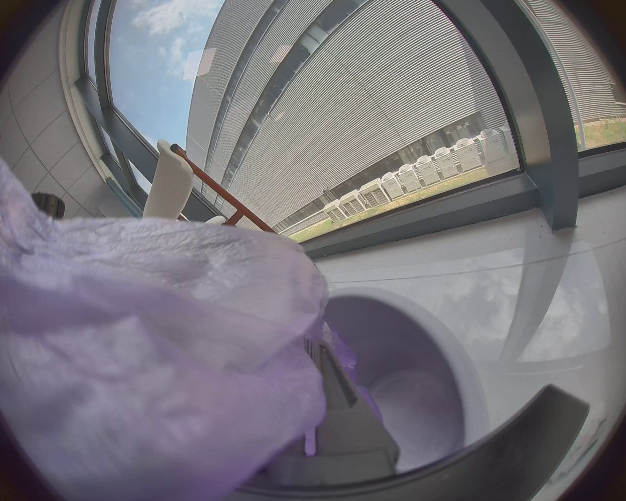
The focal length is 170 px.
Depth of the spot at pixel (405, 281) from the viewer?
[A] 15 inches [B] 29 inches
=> A
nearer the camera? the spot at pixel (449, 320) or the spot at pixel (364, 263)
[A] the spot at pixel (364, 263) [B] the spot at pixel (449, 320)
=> B
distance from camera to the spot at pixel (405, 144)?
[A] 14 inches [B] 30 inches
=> A
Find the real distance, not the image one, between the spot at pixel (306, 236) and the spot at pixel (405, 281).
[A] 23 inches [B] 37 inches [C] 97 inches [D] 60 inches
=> A
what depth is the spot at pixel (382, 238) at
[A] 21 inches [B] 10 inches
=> A
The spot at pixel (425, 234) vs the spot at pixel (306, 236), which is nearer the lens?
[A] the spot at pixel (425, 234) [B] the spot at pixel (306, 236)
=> A
